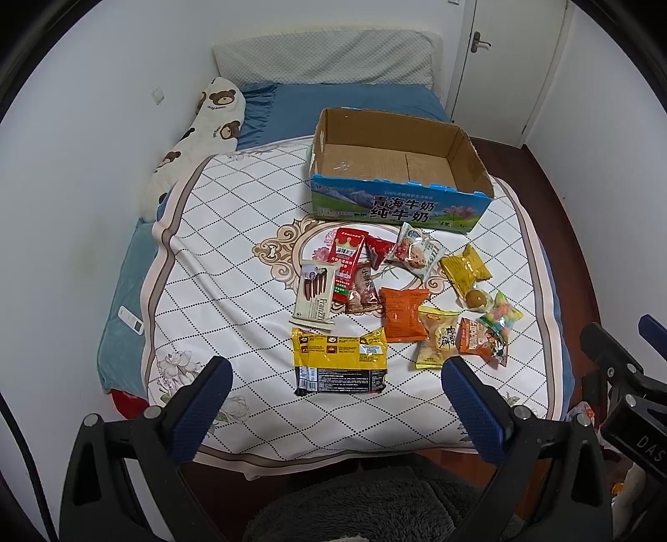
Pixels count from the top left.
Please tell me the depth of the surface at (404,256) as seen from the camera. roughly 44.5 centimeters
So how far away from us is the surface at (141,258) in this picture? roughly 76.5 centimeters
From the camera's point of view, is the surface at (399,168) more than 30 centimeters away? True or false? true
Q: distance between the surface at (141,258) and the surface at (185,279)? roughly 57.8 centimeters
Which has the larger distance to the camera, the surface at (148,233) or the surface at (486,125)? the surface at (486,125)
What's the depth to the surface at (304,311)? roughly 42.2 centimeters
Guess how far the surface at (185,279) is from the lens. roughly 41.7 centimeters
